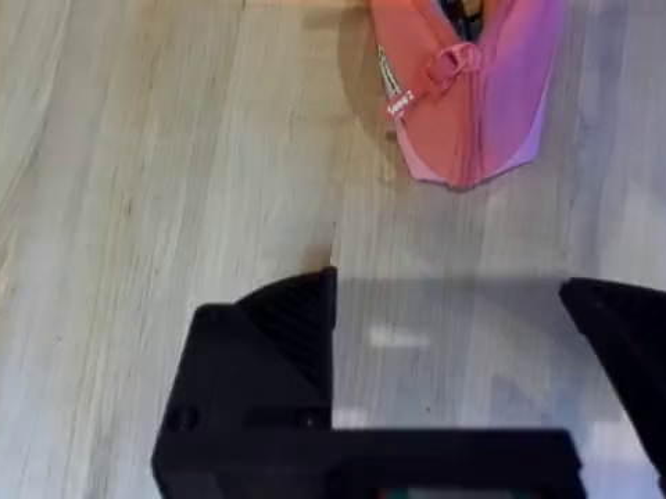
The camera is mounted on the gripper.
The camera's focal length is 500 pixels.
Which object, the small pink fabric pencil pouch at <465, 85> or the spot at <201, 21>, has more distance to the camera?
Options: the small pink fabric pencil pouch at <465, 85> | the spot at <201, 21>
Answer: the spot at <201, 21>
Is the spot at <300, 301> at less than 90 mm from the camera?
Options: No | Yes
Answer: No
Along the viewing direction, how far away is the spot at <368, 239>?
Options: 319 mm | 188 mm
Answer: 319 mm
